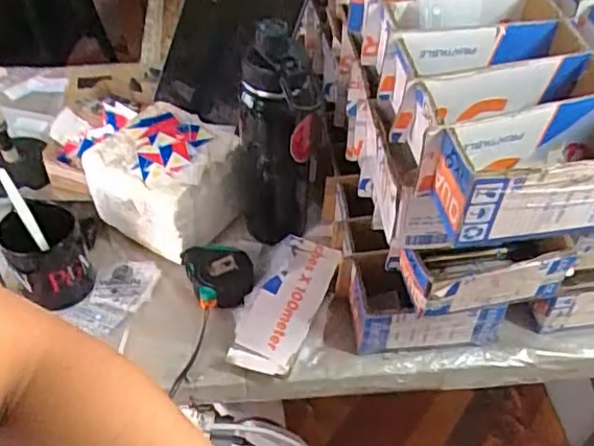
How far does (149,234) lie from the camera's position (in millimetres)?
779

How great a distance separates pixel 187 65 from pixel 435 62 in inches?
19.84

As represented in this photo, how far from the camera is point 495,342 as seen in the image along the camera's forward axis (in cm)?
70.4

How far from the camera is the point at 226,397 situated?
26.99 inches

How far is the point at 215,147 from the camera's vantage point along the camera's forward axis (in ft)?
2.51

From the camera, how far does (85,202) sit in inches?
34.16

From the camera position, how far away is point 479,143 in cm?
48.5

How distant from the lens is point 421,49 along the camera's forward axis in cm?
55.9

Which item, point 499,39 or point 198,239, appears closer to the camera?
point 499,39

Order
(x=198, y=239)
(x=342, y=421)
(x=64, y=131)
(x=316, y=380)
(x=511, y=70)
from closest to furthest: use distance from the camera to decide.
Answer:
(x=511, y=70) → (x=316, y=380) → (x=198, y=239) → (x=64, y=131) → (x=342, y=421)

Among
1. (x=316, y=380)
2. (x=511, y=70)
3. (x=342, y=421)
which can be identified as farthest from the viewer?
(x=342, y=421)

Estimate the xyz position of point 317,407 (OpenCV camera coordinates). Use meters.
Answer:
(0.048, 0.426, 1.453)

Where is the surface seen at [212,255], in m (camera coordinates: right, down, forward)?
(-0.098, 0.038, 0.739)

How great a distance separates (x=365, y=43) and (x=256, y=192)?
253mm

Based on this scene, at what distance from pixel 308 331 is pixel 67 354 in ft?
1.22

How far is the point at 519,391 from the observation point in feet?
4.99

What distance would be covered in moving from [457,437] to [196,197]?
113.5 cm

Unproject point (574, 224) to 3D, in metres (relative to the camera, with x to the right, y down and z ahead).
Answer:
(0.212, 0.001, 0.476)

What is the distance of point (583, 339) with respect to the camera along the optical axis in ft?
2.35

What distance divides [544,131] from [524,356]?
309 millimetres

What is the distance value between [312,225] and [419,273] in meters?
0.27

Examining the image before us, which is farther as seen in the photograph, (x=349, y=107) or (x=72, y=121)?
(x=72, y=121)

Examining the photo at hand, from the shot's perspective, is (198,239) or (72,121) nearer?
(198,239)
